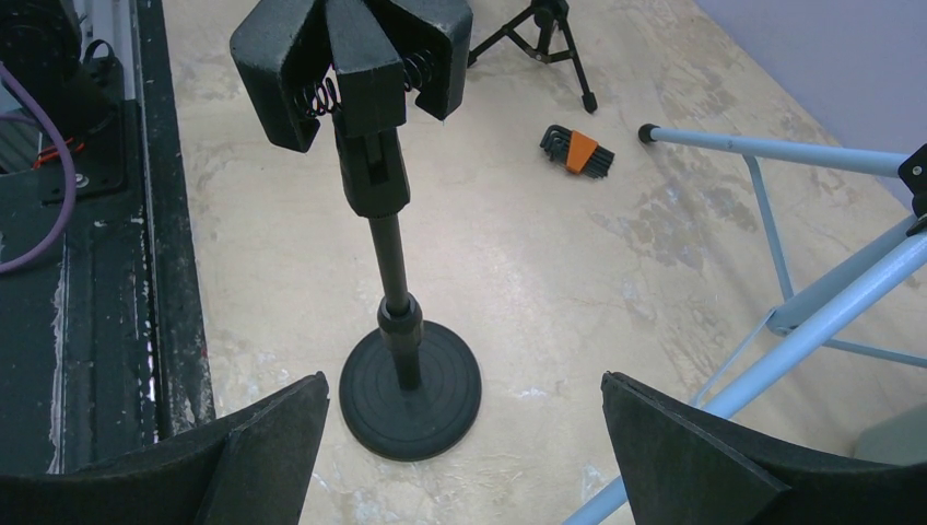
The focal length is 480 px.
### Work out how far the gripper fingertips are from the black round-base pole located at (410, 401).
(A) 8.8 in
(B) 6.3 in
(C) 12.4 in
(A) 8.8 in

